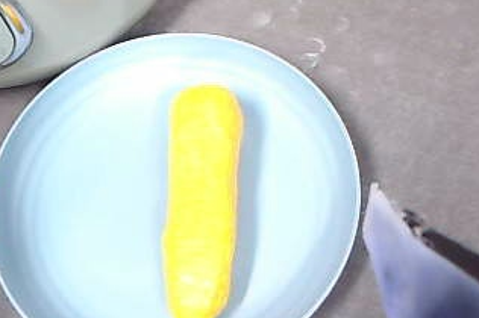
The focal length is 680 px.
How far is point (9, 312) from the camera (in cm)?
36.3
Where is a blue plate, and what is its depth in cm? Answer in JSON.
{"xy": [55, 226], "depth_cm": 37.8}
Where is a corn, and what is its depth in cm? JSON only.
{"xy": [202, 205], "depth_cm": 33.8}
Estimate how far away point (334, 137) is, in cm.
36.6
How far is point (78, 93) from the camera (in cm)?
41.5
